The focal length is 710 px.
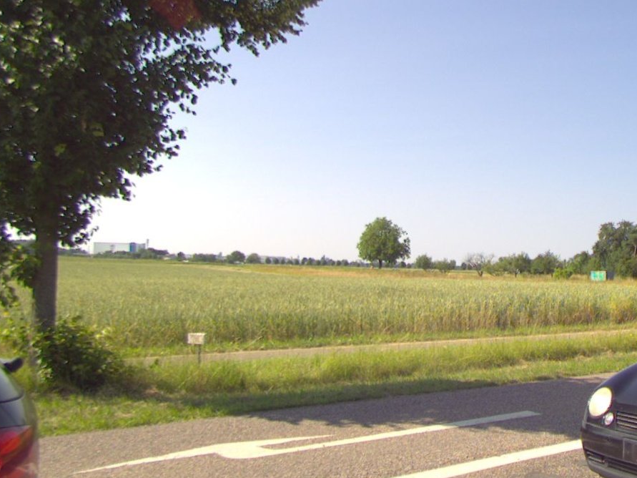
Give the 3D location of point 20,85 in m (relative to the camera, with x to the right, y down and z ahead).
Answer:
(-3.06, -1.53, 8.30)

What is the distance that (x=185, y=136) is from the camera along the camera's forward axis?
11.2 meters

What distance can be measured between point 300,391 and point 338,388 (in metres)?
0.54

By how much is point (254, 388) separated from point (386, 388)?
6.16ft

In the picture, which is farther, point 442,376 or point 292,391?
point 442,376

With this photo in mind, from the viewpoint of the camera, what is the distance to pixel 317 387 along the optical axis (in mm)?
9659

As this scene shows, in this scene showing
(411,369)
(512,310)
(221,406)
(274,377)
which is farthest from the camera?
(512,310)

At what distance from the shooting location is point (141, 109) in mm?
9505

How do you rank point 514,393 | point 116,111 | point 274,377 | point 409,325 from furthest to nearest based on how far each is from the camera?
point 409,325
point 274,377
point 116,111
point 514,393

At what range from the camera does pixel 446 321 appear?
19.7 m

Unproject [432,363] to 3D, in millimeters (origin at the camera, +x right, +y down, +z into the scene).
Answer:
(2052, 2151, 12555)

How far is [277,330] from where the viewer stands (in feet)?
56.3

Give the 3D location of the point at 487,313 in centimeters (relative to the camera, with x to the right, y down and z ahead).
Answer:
(509, 216, 2080)

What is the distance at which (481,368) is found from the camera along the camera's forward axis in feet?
42.1

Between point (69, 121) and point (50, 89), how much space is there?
105 centimetres

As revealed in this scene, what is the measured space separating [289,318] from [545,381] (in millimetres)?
8282

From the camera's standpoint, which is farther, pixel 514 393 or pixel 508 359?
pixel 508 359

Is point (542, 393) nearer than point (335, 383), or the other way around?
point (542, 393)

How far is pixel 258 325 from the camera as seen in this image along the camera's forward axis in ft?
56.5

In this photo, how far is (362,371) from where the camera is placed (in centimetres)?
1181

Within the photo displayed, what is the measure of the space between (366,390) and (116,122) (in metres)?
4.40

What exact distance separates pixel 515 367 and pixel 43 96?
8.76m

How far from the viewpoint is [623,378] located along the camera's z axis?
4715 mm
